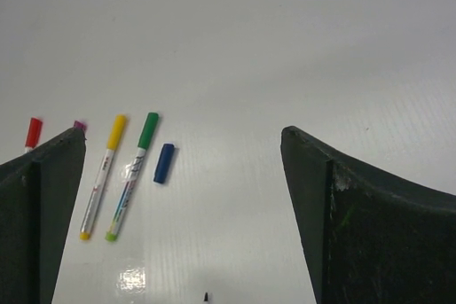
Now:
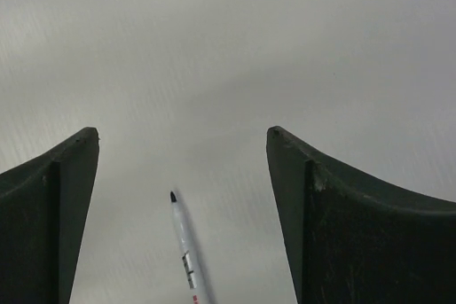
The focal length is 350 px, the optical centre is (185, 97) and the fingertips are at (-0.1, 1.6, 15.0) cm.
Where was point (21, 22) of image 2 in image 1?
[212, 147]
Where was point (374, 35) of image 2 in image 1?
out of view
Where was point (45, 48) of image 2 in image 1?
[224, 166]
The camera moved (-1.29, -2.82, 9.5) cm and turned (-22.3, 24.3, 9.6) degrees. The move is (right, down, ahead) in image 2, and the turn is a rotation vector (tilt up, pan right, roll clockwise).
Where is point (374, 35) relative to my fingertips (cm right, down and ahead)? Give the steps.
Same point in image 1: out of view, so can't triangulate
Depth by eye ≈ 21.8 cm
Right of the camera ≈ 12.0 cm
Down from the camera ≈ -4.0 cm
From the fingertips = (right, down, depth) − fingertips = (12.0, -4.0, 21.8) − (-0.1, 1.6, 15.0) = (12.1, -5.6, 6.8) cm
Would closing now pinch that exact spot? no
